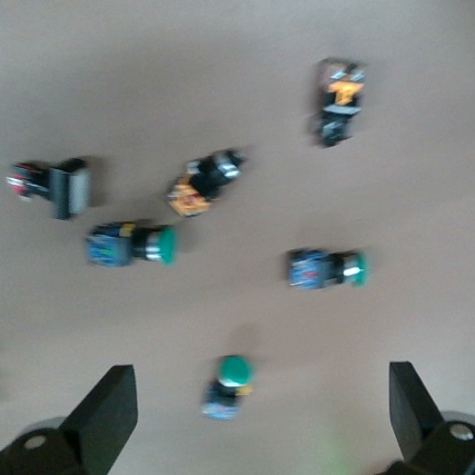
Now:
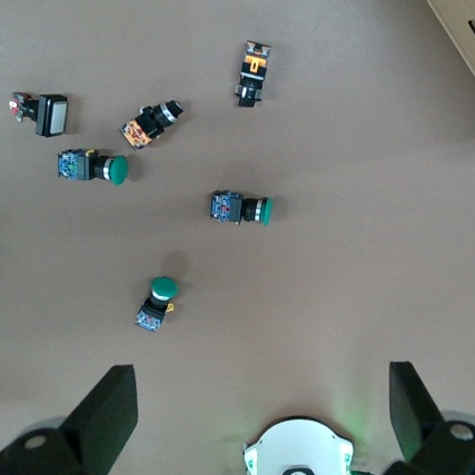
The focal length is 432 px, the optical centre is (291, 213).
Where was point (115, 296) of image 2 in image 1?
[174, 386]
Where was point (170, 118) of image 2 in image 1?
[230, 174]
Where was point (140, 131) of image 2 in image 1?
[193, 197]
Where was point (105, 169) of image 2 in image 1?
[149, 248]
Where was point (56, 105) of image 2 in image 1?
[74, 177]
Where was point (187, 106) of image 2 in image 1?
[248, 152]
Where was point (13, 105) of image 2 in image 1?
[17, 182]
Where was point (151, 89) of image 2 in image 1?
[197, 136]
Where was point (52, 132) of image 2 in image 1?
[74, 211]
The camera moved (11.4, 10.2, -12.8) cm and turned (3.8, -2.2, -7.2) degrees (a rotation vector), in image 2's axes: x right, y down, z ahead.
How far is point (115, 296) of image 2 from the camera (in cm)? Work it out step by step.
In image 1: (174, 386)
Lens distortion: small
Without the rotation = (174, 386) rotated by (-3.8, 2.2, 7.2) degrees = (166, 403)
Disparity in y = 403 - 296 = 107 px
Pixels from centre = 403 - 213 = 190 px
Depth = (focal length * move down - pixels from centre * move ahead) / disparity = (432 * 10.2 - 190 * (-12.8)) / 107 = (4406.4 - (-2432)) / 107 = 6838.4 / 107 = 63.9 cm
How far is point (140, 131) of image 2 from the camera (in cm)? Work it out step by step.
In image 1: (193, 197)
Lens distortion: small
Without the rotation = (193, 197) rotated by (-3.8, 2.2, 7.2) degrees = (211, 215)
Disparity in y = 215 - 131 = 84 px
Pixels from centre = 215 - 213 = 2 px
Depth = (focal length * move down - pixels from centre * move ahead) / disparity = (432 * 10.2 - 2 * (-12.8)) / 84 = (4406.4 - (-25.6)) / 84 = 4432 / 84 = 52.8 cm
